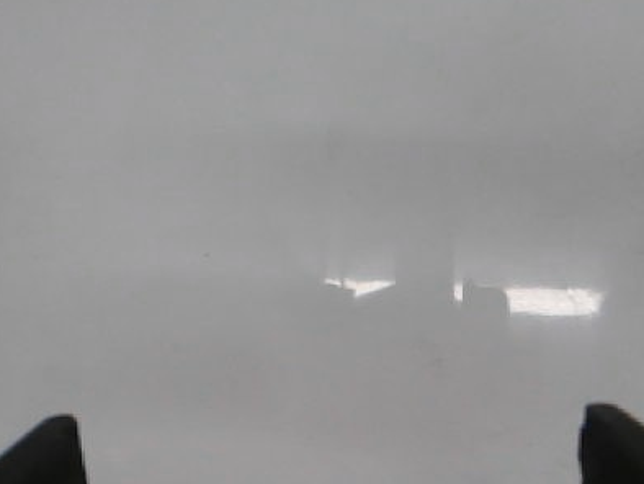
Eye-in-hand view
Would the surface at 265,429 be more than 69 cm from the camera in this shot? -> Nope.
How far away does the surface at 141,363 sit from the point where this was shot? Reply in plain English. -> Along the camera's viewing axis, the surface at 141,363 is 29.6 cm out.
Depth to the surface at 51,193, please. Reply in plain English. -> The scene depth at the surface at 51,193 is 30.0 cm.
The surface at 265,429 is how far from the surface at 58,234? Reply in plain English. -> The segment joining the surface at 58,234 and the surface at 265,429 has a length of 10.5 cm.
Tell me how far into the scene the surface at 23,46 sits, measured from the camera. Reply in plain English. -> Seen from the camera, the surface at 23,46 lies at a depth of 30.1 cm.
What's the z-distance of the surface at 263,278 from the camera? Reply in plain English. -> From where the picture was taken, the surface at 263,278 is about 29.0 cm away.
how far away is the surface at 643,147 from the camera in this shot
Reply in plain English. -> In this image, the depth of the surface at 643,147 is roughly 27.3 cm.
